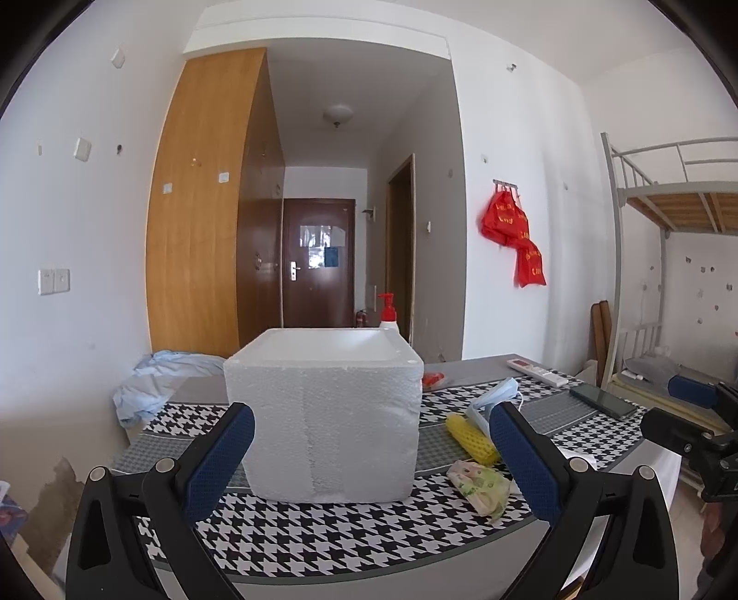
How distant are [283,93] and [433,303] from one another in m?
2.176

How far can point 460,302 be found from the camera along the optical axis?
162.6cm

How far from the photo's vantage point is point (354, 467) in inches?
9.77

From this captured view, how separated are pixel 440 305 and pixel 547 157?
1.440 meters

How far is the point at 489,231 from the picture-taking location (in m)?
1.469

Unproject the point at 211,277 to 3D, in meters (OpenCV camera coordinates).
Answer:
(-0.855, -0.236, 1.334)

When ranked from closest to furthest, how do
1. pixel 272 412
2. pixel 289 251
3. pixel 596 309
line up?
pixel 272 412 → pixel 596 309 → pixel 289 251

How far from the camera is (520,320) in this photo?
1.686 metres

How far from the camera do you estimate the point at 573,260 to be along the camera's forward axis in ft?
5.699

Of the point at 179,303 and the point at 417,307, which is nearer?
the point at 179,303

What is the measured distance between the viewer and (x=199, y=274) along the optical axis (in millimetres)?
1315

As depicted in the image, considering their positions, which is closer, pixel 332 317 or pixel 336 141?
pixel 336 141

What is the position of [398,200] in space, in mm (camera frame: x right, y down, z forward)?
(293, -1284, 2824)

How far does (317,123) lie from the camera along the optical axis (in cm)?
238.1

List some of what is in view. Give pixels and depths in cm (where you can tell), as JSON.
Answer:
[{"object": "yellow sponge", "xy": [471, 439], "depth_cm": 34.7}, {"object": "white foam box", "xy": [324, 411], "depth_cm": 23.5}, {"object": "blue face mask", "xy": [496, 399]}, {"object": "houndstooth table", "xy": [323, 540], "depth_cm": 20.7}, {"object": "bunk bed", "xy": [663, 257]}, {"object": "green patterned soft pack", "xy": [480, 482], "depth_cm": 25.4}]

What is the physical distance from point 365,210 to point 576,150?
9.047ft

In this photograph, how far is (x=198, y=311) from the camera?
1.345m

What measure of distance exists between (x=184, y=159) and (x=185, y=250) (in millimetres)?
554
